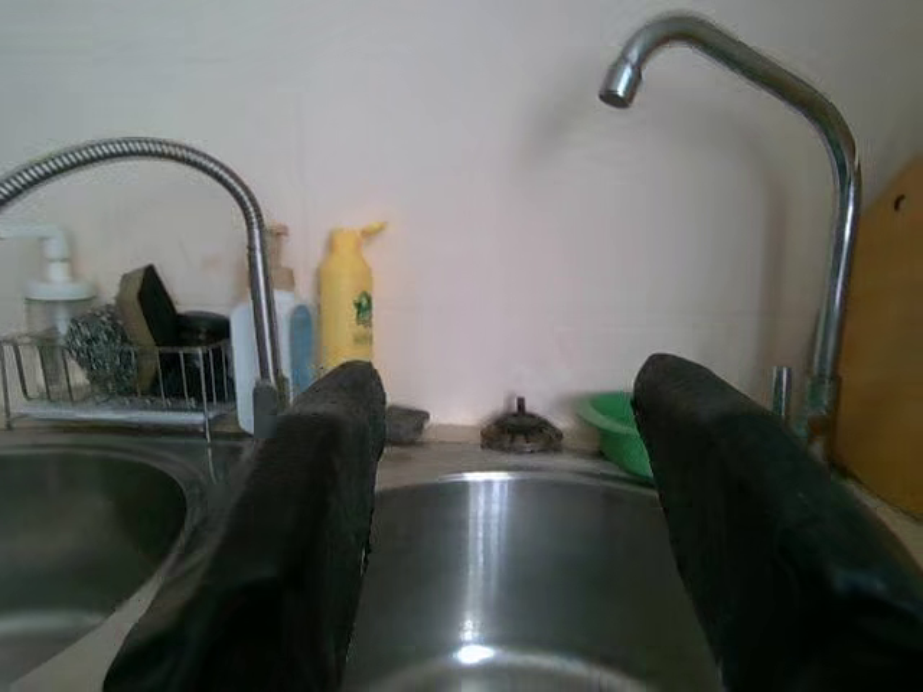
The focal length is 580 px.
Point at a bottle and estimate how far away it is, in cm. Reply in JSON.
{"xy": [343, 281], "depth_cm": 52.3}
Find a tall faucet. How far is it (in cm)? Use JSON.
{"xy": [690, 29], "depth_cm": 37.7}
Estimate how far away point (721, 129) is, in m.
0.514
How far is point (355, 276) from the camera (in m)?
0.525
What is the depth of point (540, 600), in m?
0.451
